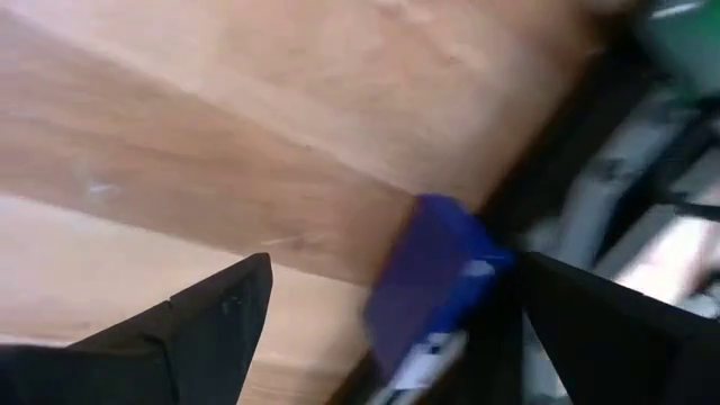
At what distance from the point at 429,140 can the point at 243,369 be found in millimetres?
82

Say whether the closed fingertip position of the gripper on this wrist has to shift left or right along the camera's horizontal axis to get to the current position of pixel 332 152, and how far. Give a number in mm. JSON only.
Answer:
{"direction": "left", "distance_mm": 21}

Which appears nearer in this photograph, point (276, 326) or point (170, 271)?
point (170, 271)

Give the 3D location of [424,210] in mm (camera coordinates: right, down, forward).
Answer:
(19, 3, 124)

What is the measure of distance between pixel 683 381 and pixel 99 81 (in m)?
0.128

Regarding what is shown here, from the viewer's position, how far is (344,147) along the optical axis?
0.108 m

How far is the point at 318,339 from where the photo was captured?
0.151 metres

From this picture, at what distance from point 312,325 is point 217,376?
0.238 ft

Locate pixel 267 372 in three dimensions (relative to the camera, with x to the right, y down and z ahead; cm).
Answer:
(-4.3, 7.2, 15.4)

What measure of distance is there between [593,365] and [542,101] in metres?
0.078

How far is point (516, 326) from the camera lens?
112 mm

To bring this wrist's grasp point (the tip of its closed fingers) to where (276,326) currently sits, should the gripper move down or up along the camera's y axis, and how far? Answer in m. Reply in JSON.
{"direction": "down", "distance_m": 0.029}

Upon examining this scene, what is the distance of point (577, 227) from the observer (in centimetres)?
11.7

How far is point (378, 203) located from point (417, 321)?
1.61 inches

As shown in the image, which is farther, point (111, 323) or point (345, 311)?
point (345, 311)

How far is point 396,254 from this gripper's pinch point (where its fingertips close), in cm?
2.5

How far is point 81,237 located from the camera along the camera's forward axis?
0.102m

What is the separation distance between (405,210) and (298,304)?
0.177ft

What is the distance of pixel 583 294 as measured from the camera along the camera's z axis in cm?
7.9

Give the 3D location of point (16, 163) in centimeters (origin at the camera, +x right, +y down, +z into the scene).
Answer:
(-8.5, -1.0, 8.8)

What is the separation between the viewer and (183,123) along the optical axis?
0.303ft

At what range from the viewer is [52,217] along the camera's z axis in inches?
3.80

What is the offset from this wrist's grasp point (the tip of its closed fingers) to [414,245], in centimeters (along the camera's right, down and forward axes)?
(0.6, -0.4, 1.7)

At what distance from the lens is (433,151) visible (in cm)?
11.6
